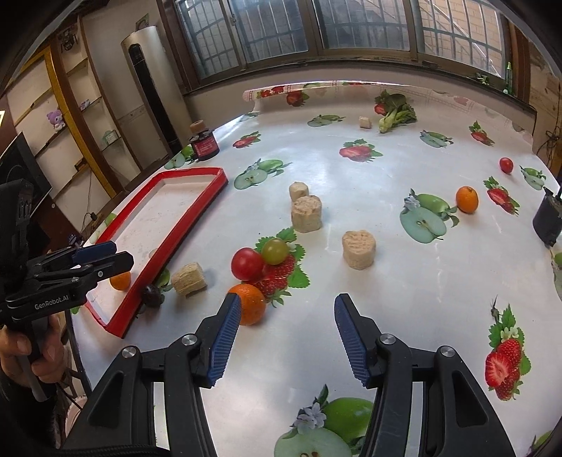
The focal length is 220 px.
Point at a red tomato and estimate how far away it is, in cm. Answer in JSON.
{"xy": [246, 265], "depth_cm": 20.1}
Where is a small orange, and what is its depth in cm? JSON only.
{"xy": [252, 300], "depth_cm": 16.9}
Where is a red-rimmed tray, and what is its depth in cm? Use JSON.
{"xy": [145, 221], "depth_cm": 33.9}
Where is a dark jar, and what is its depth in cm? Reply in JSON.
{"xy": [203, 143], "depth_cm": 42.2}
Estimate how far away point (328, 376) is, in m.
0.143
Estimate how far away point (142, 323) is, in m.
0.204
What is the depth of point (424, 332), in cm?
14.4
